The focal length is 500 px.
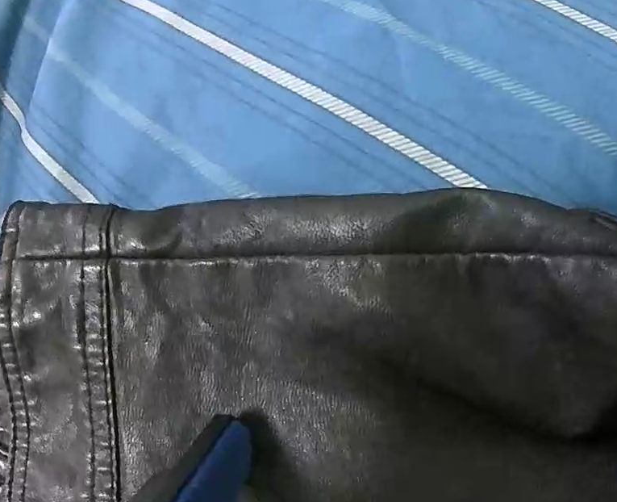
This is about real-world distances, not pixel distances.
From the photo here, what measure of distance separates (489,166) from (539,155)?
16 mm

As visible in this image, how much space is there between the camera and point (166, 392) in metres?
0.135

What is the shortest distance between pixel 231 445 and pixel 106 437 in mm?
55

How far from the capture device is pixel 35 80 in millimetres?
190

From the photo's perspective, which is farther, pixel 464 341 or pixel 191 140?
pixel 191 140

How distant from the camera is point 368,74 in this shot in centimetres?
15.1

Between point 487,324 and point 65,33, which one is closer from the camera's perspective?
point 487,324

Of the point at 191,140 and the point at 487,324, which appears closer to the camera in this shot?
the point at 487,324

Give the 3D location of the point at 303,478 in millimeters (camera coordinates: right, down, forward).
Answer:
(-4, 58, 121)

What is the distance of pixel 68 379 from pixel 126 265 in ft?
0.140

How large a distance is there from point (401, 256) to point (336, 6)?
0.095 meters

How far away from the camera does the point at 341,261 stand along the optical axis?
4.81 inches

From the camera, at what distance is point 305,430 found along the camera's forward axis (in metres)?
0.123

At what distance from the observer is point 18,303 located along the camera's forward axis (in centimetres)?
14.7

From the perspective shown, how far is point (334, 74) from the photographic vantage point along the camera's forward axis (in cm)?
15.4

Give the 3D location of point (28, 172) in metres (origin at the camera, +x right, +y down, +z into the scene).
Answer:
(-0.119, -0.032, 0.182)

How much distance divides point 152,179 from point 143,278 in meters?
0.040

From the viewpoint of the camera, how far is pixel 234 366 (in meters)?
0.130

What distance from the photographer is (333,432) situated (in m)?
0.122

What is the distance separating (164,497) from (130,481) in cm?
6.3

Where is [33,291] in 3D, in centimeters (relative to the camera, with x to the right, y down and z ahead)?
(-9.3, 1.2, 14.7)
